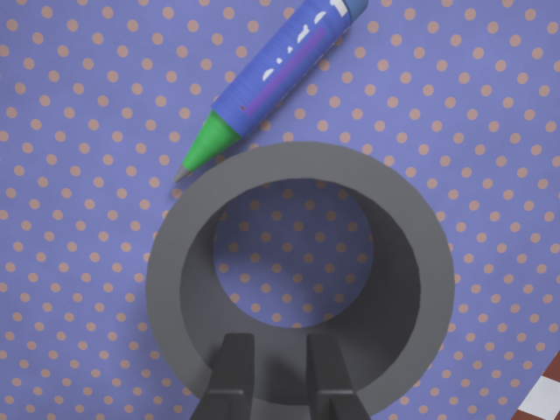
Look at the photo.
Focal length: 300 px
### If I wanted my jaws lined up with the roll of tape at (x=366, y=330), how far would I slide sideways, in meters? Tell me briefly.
Roughly 0.035 m right for the roll of tape.

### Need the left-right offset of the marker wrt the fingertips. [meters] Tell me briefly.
0.004 m left, approximately.

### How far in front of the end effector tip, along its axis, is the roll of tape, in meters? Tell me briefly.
The roll of tape: 0.023 m.

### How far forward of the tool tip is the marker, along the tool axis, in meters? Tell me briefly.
0.027 m from the fingertips.

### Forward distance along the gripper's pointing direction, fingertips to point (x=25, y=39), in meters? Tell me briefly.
About 0.045 m.

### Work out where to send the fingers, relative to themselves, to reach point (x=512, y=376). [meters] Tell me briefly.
Approximately 0.118 m right, 0.043 m down and 0.049 m forward.

